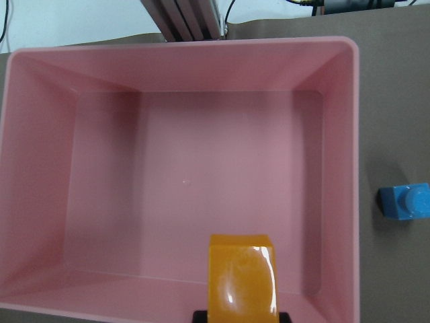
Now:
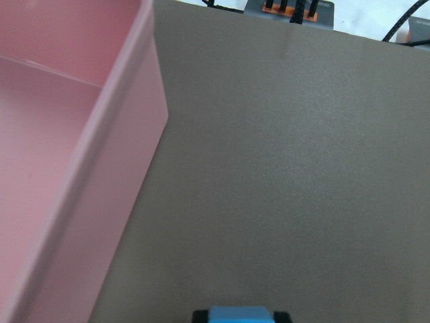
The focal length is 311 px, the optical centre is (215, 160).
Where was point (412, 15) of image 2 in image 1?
out of view
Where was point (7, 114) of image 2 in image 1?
[227, 124]
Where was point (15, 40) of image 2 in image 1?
[229, 79]
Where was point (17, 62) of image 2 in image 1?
[218, 91]
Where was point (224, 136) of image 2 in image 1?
[366, 98]
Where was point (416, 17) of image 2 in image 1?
out of view
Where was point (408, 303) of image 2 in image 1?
out of view
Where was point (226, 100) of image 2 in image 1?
[359, 74]
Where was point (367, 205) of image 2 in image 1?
out of view
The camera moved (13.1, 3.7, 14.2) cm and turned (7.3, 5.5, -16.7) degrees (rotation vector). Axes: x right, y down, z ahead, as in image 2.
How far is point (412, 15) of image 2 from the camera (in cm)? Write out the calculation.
Same point in image 1: out of view, so can't triangulate
Estimated depth ≈ 35.9 cm
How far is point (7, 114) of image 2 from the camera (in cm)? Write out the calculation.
Same point in image 1: (227, 124)
Lens distortion: small
Corrected for the turn = (227, 124) rotated by (-7.3, -5.5, 16.7) degrees = (202, 164)
Shift in x = 202 − 7 = 195 px
Pixels from centre = 202 − 215 = -13 px
Depth = (focal length × move right − pixels from centre × move ahead) ÷ shift = (311 × 13.1 − (-13) × 14.2) ÷ 195 = (4074.1 − (-184.6)) ÷ 195 = 4258.7 ÷ 195 = 21.8 cm
